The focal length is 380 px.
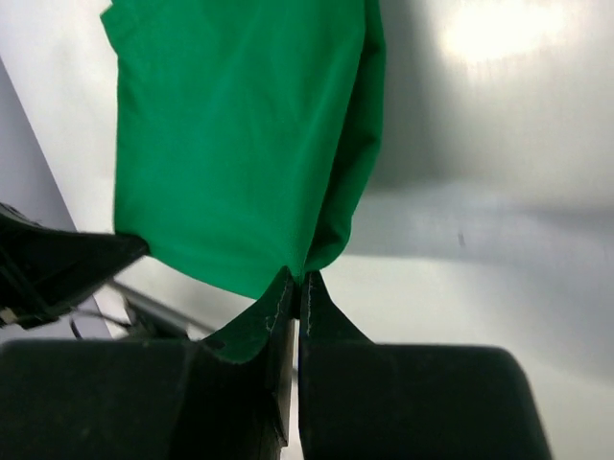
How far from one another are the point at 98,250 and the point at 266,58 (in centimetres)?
19.9

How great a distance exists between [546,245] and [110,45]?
331mm

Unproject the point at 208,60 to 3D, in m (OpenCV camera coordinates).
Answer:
(-0.066, -0.103, 0.230)

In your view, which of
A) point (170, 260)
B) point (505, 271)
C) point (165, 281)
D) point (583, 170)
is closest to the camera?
point (583, 170)

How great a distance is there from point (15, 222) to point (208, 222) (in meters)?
0.143

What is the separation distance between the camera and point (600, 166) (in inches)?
4.97

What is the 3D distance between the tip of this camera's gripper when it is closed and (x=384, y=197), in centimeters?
6.7

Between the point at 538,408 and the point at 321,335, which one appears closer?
the point at 321,335

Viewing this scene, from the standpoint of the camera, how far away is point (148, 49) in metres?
0.266

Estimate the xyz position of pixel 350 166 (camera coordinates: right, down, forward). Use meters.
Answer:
(0.016, -0.028, 0.175)

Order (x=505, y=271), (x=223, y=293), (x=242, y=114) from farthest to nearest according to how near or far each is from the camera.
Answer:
(x=223, y=293), (x=242, y=114), (x=505, y=271)

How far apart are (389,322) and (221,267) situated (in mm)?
116

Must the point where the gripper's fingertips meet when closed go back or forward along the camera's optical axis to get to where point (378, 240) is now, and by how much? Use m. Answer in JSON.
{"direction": "forward", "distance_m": 0.055}

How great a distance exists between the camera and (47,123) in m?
0.533

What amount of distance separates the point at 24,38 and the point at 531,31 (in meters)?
0.572

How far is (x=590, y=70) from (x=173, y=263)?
10.71 inches

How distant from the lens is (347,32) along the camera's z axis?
163 millimetres

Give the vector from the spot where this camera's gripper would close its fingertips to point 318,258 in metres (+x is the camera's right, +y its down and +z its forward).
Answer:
(0.007, -0.006, 0.011)

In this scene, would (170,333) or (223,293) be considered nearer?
(223,293)

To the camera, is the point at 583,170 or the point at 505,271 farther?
the point at 505,271

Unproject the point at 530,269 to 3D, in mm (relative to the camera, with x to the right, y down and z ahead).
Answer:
(89, 18, 156)

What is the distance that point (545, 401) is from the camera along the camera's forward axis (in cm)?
17.4

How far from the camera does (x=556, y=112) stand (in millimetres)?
128

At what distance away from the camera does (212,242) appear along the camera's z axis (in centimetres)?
25.9

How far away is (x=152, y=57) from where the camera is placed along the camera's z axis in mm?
265

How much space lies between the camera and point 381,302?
221mm

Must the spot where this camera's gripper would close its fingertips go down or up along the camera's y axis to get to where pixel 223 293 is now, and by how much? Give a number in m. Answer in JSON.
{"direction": "down", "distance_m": 0.044}
